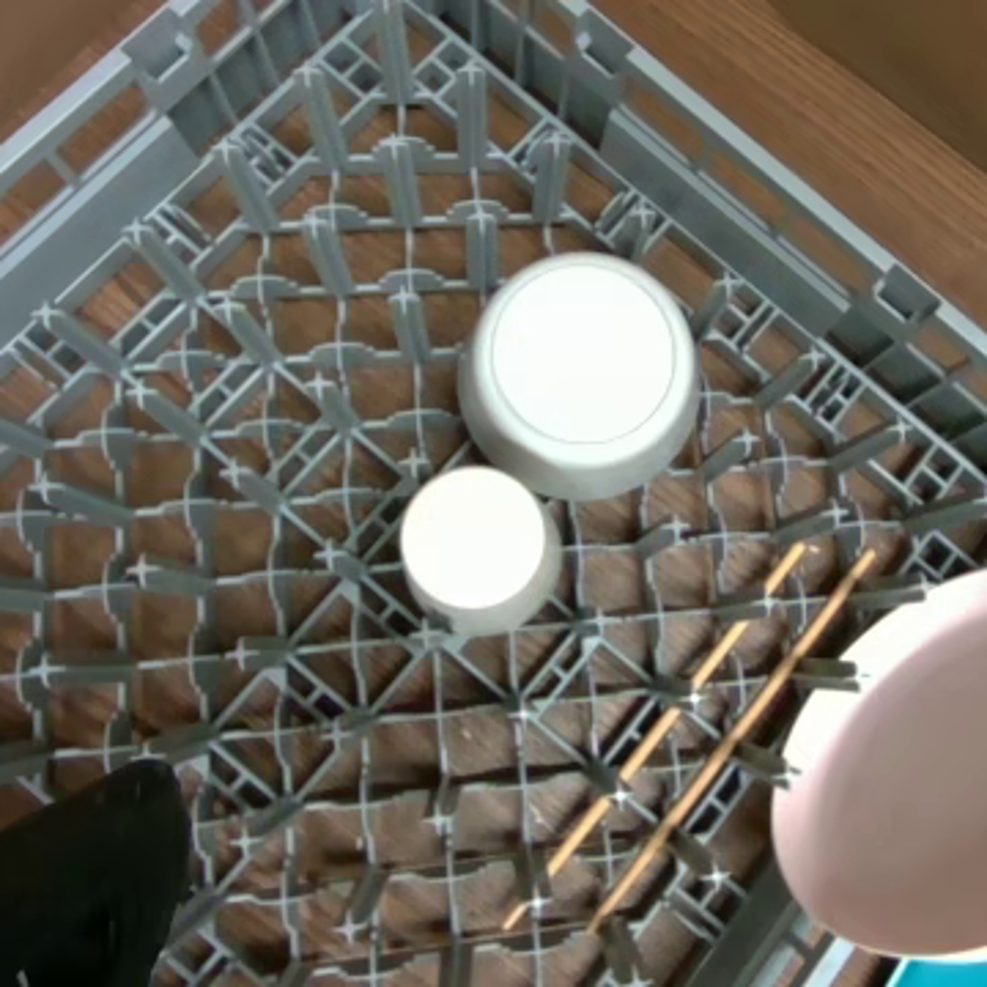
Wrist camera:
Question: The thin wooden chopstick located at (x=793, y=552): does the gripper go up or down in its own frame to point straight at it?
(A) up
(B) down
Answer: (B) down

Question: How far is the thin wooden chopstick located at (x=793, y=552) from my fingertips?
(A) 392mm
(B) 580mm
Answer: (A) 392mm

